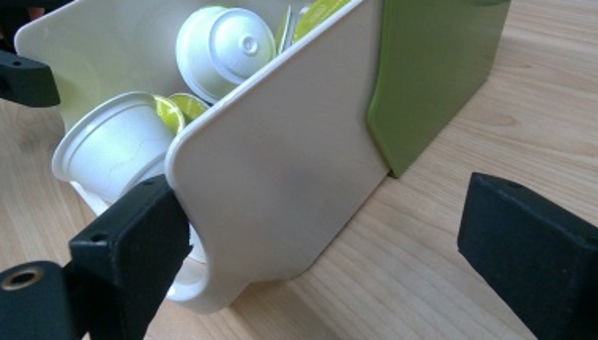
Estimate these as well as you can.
| point x=209, y=260 range from camera | 9.9 centimeters. |
| est. distance point x=377, y=68 to point x=431, y=315 | 10.8 centimeters. |
| closer: point x=527, y=241 or point x=377, y=68 | Point x=527, y=241. |
